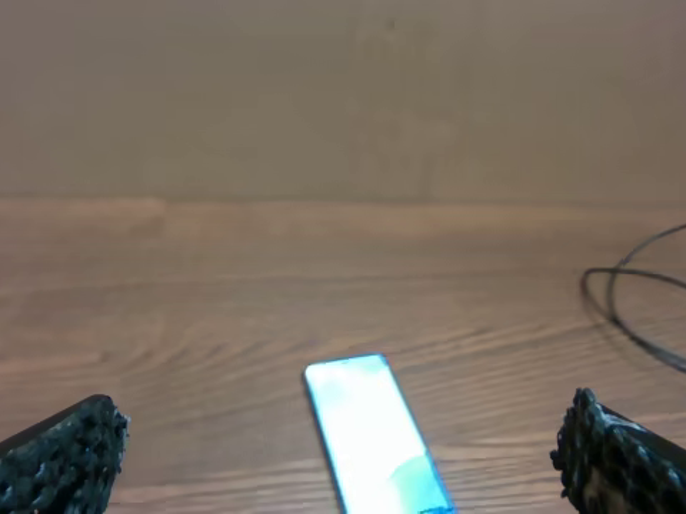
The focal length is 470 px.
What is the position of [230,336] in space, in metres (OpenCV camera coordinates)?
(-0.103, 0.073, 0.430)

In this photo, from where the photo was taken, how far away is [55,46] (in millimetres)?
478

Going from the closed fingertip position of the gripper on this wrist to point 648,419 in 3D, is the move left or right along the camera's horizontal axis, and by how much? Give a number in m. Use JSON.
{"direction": "right", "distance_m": 0.278}

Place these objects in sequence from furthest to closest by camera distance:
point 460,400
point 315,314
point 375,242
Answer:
point 375,242 → point 315,314 → point 460,400

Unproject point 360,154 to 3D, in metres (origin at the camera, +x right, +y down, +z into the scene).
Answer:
(0.024, -0.136, 0.621)

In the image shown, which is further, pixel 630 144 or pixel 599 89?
pixel 630 144

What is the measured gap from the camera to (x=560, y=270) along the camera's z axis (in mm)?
590

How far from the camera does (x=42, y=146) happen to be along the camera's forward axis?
0.533 m

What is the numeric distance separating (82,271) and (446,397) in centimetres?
37.7

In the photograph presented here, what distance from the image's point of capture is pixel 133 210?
0.569 m

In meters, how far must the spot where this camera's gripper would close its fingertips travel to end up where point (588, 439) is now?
0.048

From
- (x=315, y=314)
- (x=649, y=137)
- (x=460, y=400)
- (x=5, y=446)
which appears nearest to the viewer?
(x=5, y=446)

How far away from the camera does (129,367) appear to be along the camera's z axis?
389 mm

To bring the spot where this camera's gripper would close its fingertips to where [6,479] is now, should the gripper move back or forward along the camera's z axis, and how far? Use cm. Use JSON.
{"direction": "back", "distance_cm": 2.8}

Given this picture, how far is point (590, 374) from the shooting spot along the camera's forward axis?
450 millimetres

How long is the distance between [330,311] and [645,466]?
0.407 meters

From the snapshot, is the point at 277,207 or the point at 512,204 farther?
the point at 512,204

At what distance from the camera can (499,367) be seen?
44.2cm

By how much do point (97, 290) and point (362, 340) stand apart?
0.262 metres

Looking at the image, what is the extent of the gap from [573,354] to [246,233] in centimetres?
38.6

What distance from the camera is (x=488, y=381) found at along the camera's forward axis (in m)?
0.426

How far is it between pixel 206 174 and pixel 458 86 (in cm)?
34.1

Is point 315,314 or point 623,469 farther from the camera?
point 315,314

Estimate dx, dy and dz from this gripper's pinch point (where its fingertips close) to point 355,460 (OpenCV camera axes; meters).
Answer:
(0.008, 0.116, 0.246)

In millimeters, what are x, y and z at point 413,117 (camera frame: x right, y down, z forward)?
(92, -182, 606)

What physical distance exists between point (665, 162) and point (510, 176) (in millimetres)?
276

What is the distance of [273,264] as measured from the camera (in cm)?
52.1
